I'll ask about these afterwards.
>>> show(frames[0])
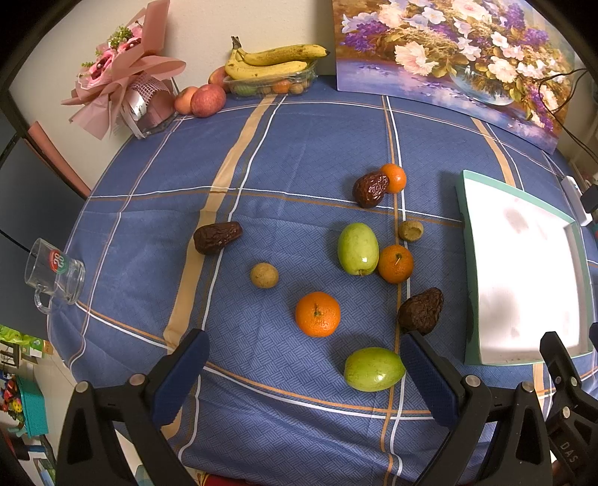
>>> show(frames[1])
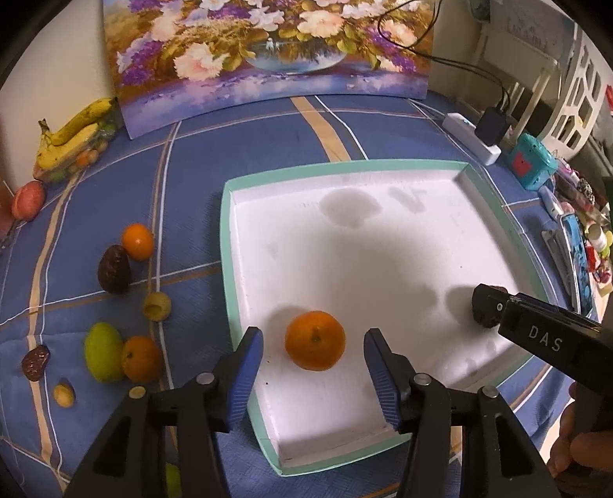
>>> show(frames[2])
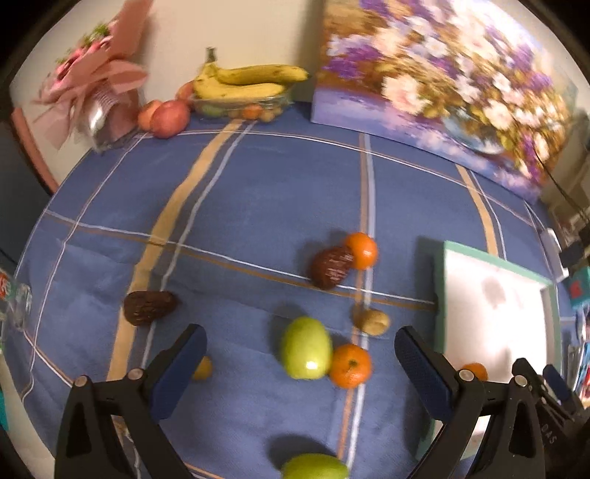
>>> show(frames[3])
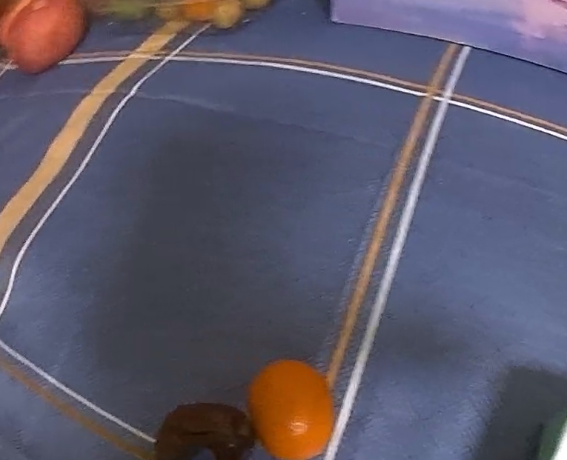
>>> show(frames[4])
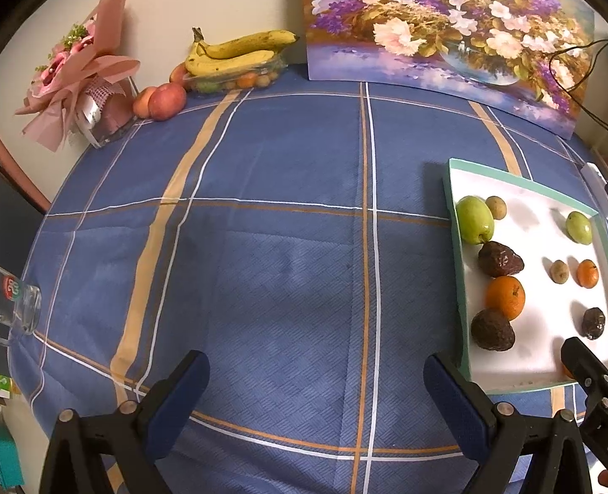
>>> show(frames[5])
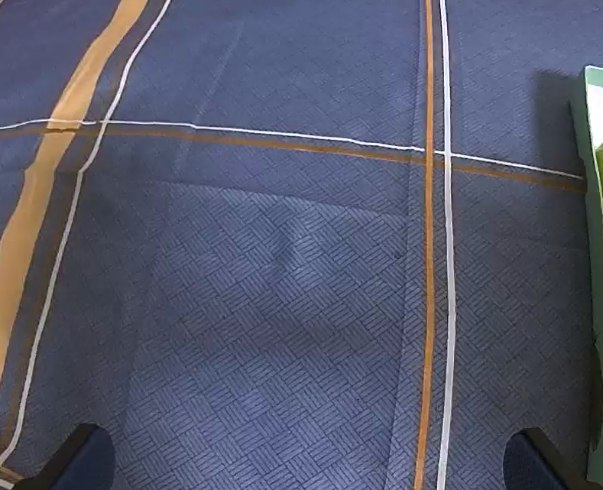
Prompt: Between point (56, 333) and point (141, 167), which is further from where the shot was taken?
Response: point (141, 167)

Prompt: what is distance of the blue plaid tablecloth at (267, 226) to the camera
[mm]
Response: 223

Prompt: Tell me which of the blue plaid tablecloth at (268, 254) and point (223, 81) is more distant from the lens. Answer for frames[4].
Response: point (223, 81)

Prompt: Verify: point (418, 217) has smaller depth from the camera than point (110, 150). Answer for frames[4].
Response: Yep.

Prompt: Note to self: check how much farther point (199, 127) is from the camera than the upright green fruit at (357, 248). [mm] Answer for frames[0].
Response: 167

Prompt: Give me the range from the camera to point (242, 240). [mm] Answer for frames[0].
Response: 246

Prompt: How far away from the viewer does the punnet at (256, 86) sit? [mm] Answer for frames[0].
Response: 355

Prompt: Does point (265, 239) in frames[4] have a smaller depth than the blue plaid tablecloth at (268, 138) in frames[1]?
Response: Yep.

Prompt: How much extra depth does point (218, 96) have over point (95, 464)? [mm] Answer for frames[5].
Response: 178

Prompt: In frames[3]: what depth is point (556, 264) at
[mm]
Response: 178

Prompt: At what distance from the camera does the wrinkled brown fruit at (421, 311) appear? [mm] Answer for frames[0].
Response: 170

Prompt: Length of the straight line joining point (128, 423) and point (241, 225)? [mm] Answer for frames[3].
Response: 105

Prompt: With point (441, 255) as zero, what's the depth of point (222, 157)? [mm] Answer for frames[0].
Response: 91

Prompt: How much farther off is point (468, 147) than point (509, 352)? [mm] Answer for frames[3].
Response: 61

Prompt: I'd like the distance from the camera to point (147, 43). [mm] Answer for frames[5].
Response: 295

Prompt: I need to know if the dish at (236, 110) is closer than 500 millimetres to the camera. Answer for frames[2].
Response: Yep.

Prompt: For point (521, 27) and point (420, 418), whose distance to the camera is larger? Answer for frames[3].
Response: point (521, 27)

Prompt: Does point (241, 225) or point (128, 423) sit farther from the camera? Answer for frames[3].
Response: point (241, 225)

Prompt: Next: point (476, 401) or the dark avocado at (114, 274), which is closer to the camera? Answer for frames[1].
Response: point (476, 401)

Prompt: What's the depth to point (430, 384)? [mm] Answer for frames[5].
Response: 185

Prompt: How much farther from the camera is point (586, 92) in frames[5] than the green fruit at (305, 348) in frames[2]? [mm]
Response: 59

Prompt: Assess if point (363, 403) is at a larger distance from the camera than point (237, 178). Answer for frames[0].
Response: Nope.

